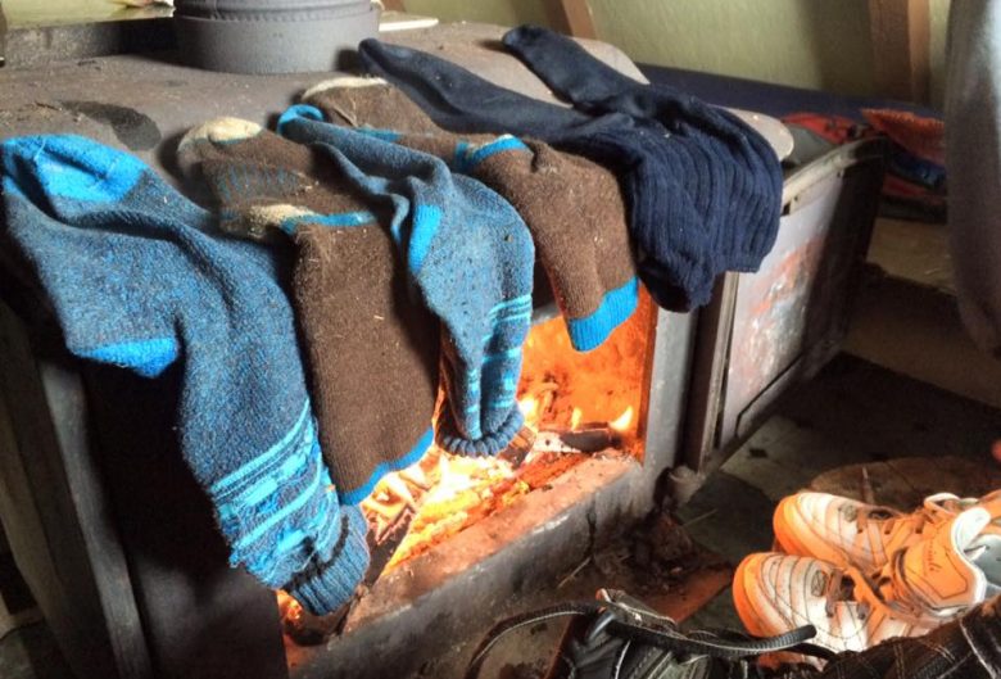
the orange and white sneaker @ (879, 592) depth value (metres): 1.10
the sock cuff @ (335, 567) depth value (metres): 0.88
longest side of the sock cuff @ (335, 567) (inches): 3
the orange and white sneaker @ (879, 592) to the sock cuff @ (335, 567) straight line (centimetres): 49
